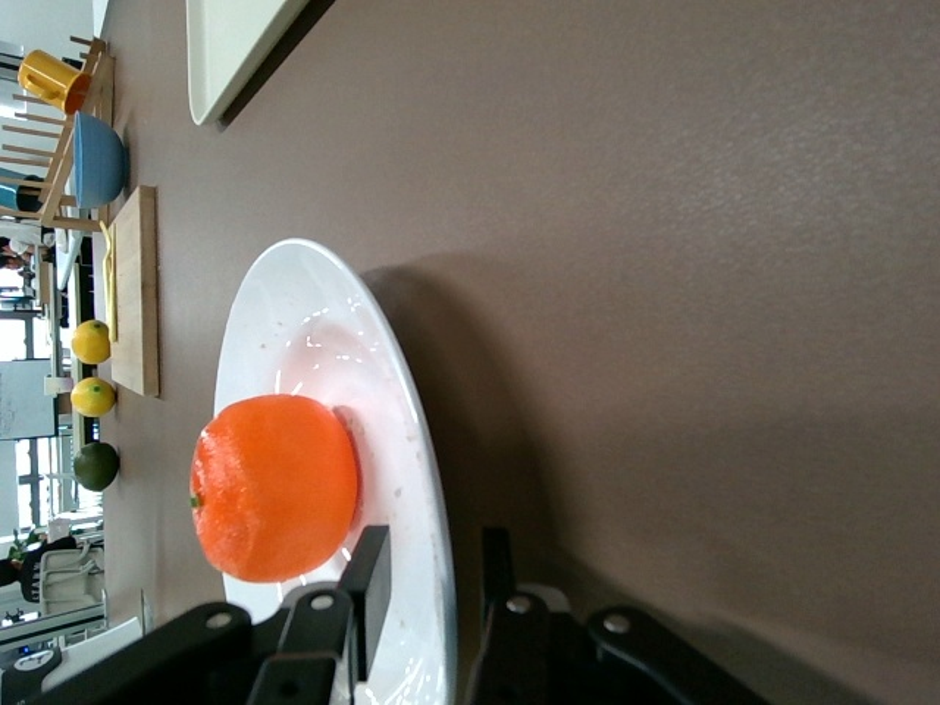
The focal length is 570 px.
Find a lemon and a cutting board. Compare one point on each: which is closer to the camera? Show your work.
Lemon: at (93, 395), depth ≈ 97.8 cm
Cutting board: at (135, 351), depth ≈ 68.3 cm
Comparison: 68.3 < 97.8
Closer: cutting board
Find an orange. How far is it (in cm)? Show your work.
Pixel: (272, 473)
Edge pixels: (274, 395), (274, 580)
Apparent size = 580 - 395 = 185 px
Real size ≈ 7.1 cm
Depth = focal length * real size / apparent size = 570 * 7.1 / 185 = 21.9 cm
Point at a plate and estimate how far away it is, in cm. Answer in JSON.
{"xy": [309, 334], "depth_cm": 25.1}
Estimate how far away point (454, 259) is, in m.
0.19
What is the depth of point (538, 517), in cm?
16.5
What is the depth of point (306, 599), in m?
0.12
